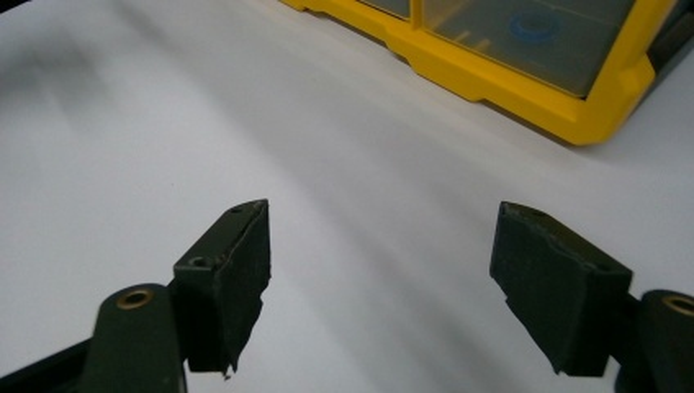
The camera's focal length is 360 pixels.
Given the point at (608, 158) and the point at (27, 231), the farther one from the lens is the point at (27, 231).
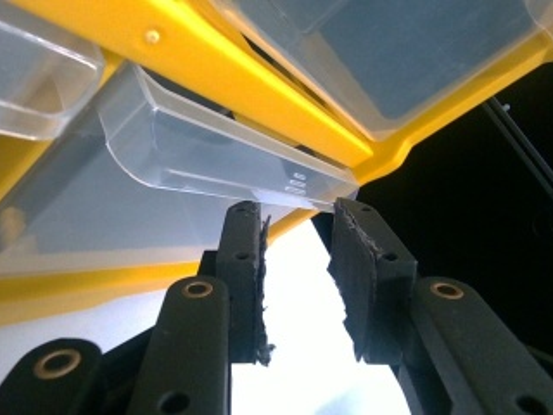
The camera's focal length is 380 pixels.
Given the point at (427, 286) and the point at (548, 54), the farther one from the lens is the point at (548, 54).
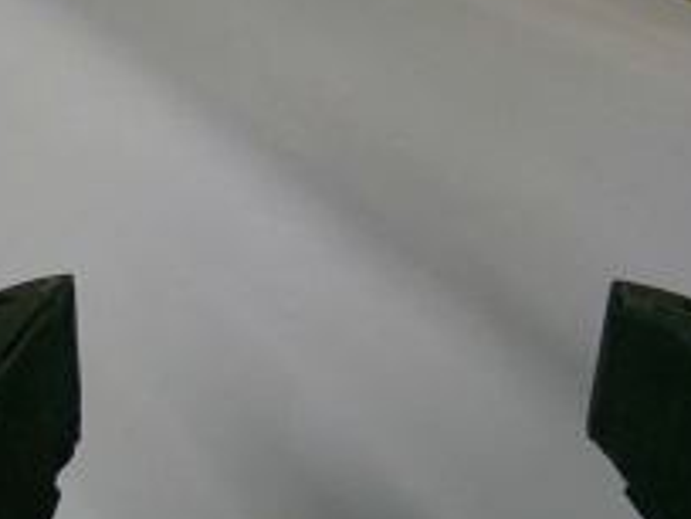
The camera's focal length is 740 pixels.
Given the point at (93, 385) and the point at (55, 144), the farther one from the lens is the point at (55, 144).
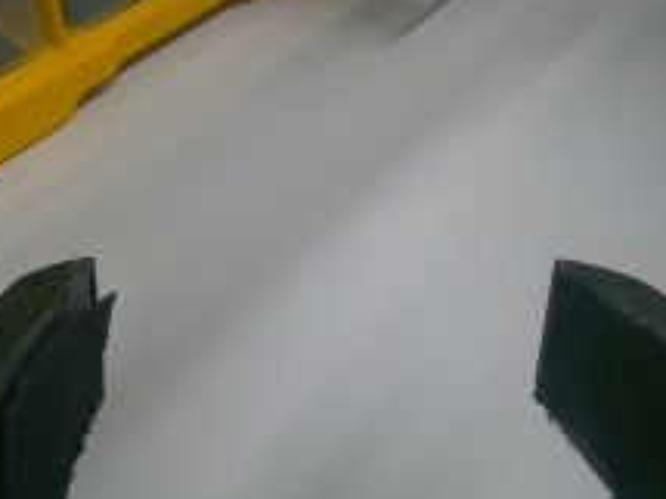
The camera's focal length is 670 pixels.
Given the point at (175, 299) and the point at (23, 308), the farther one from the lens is the point at (175, 299).
